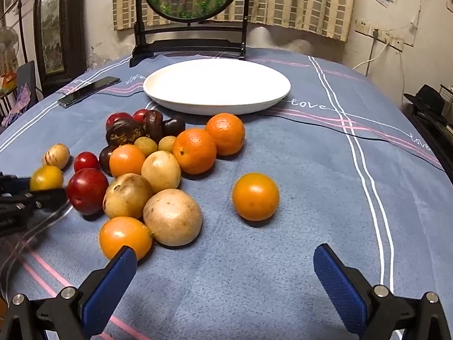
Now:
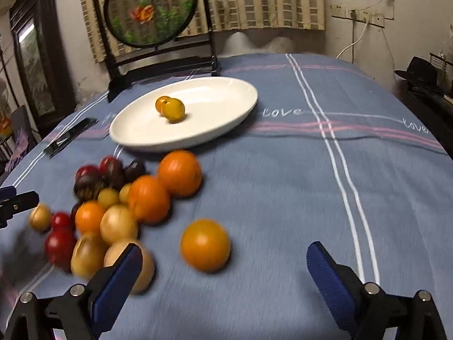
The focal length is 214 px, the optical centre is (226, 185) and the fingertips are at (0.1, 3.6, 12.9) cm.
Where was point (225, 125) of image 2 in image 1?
[262, 103]
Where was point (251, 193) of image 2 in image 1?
[287, 162]
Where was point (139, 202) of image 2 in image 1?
[188, 150]
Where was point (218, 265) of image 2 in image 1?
[268, 214]
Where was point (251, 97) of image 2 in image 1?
[285, 85]
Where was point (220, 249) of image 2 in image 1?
[274, 197]
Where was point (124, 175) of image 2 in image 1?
[163, 127]
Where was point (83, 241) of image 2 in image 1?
[125, 179]
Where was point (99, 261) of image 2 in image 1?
[143, 203]
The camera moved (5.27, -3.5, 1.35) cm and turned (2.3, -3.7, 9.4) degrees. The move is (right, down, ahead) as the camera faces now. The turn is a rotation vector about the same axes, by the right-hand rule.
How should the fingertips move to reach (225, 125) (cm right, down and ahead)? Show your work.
Same point in image 1: (262, 103)
Lens distortion: too large to triangulate
Depth ≈ 25.6 cm
Right of the camera ≈ -0.1 cm
Down from the camera ≈ -7.4 cm
Offset = (right, down, depth) - fingertips = (-0.1, -7.4, 25.6) - (0.1, 3.6, 12.9) = (-0.2, -11.0, 12.7) cm
Between the fingers? no
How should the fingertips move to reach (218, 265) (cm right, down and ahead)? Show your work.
Same point in image 1: (268, 214)
Lens distortion: small
Corrected for the turn = (268, 214) rotated by (-2.3, 3.7, -9.4) degrees = (288, 215)
Disparity in x = 288 - 218 = 70 px
Pixels from centre = 288 - 226 = 62 px
Depth = (focal length * move right - pixels from centre * move ahead) / disparity = (214 * 5.27 - 62 * 1.35) / 70 = (1127.78 - 83.7) / 70 = 1044.08 / 70 = 14.9 cm
Right of the camera ≈ -0.5 cm
Down from the camera ≈ 5.9 cm
Offset = (right, down, depth) - fingertips = (-0.5, 5.9, 14.9) - (0.1, 3.6, 12.9) = (-0.6, 2.3, 2.0) cm
Between the fingers? no
